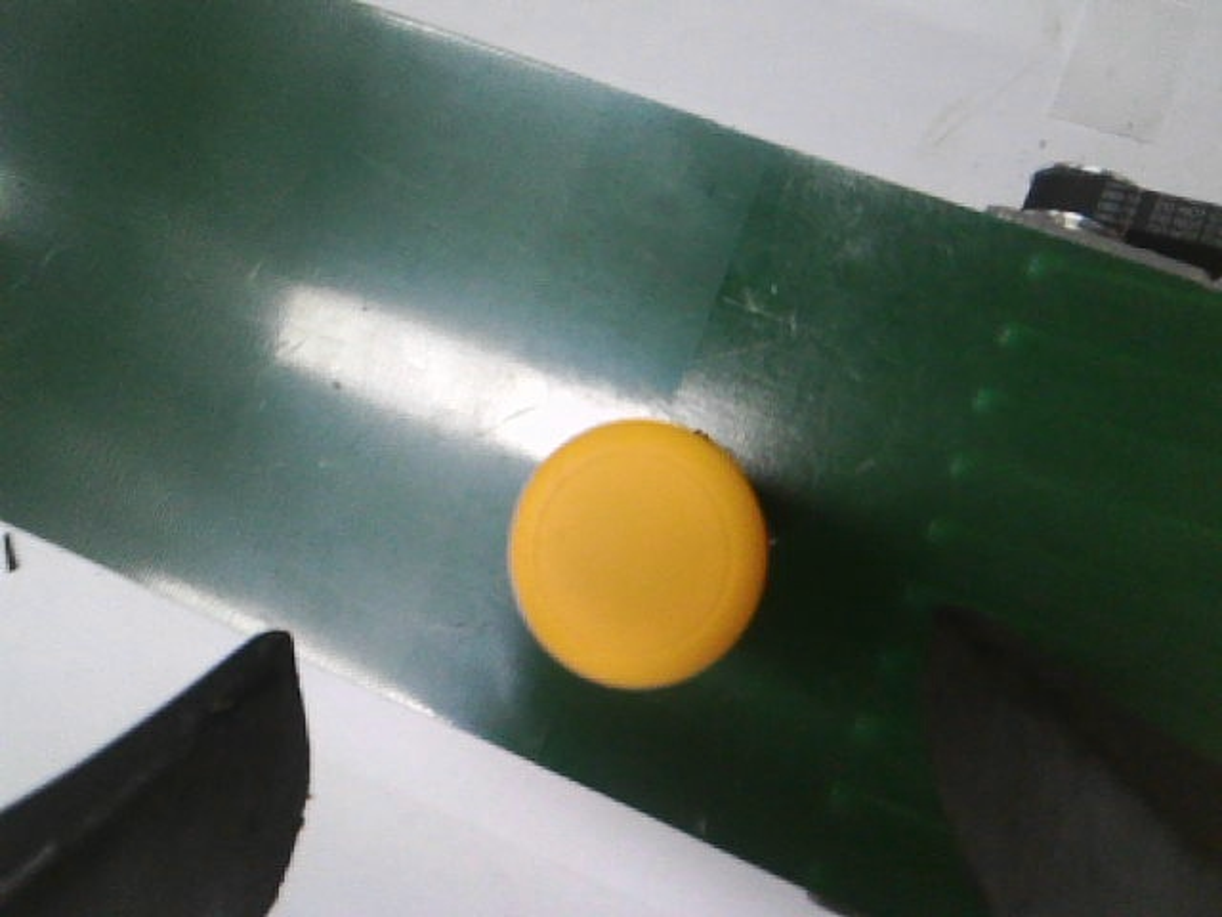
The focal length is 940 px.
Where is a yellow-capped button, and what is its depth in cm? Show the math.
Location: (638, 535)
Opposite edges: (638, 421), (638, 688)
Size in the image = 688 - 421 = 267 px
Real size ≈ 4.0 cm
Distance = focal length × real size / size in the image = 940 × 4.0 / 267 = 14.1 cm
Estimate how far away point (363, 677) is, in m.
0.214
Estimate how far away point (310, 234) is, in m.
0.223
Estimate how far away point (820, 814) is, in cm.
20.0
